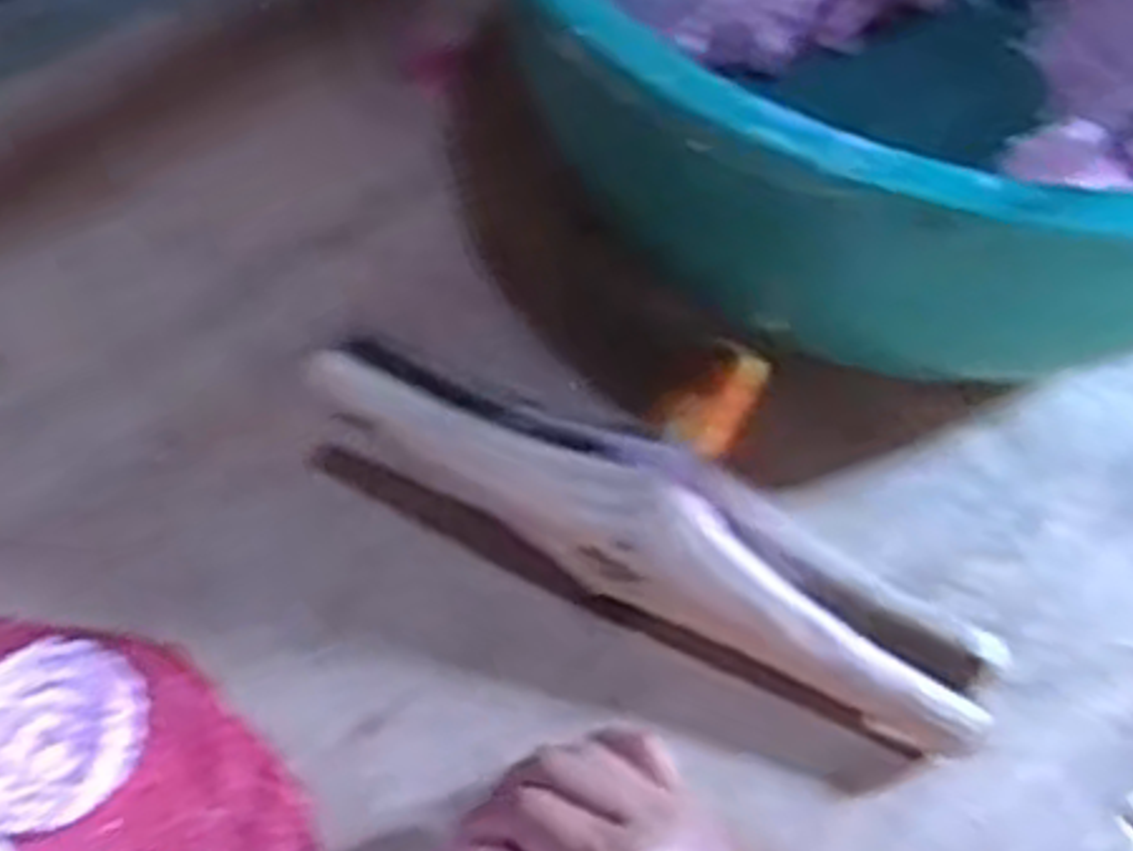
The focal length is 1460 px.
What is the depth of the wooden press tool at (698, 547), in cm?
59.7
